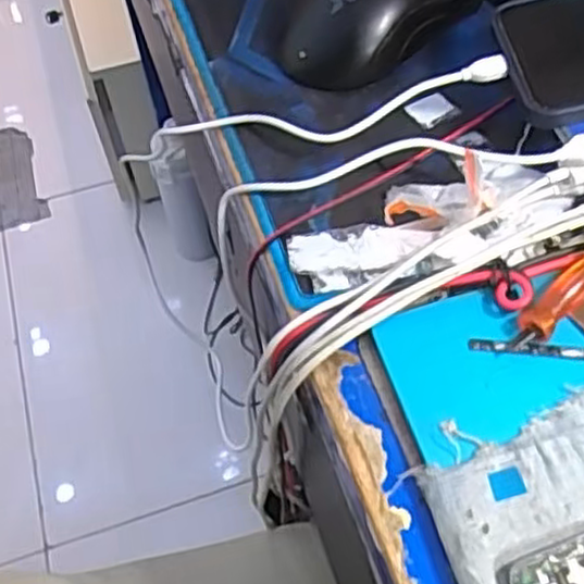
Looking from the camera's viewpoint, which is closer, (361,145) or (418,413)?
(418,413)

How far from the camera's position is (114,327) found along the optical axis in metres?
1.526

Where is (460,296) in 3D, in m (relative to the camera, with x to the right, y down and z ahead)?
(0.072, 0.002, 0.341)

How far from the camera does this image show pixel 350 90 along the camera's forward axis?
422mm

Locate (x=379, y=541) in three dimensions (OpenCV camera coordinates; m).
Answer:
(0.032, 0.091, 0.300)

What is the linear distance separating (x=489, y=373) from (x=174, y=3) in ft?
1.006

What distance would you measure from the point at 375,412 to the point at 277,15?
0.790 feet

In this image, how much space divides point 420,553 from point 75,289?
1297mm

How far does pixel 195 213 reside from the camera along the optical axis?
53.08 inches

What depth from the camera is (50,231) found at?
146.2 centimetres

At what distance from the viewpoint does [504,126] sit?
0.396 meters

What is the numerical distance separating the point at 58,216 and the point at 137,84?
368 mm

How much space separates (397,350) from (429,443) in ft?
0.138

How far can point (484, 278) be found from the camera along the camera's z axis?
1.107 feet

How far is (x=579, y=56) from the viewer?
352 millimetres

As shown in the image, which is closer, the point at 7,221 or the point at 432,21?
the point at 432,21

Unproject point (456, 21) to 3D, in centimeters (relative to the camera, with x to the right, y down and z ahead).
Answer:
(9.1, -15.0, 43.1)

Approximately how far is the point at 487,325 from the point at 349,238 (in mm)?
74

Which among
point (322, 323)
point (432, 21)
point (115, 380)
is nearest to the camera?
point (322, 323)

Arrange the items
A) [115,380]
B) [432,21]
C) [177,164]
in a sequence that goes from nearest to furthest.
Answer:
1. [432,21]
2. [177,164]
3. [115,380]

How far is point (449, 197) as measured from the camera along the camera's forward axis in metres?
0.369

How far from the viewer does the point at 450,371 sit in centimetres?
32.2

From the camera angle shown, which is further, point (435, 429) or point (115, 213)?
point (115, 213)
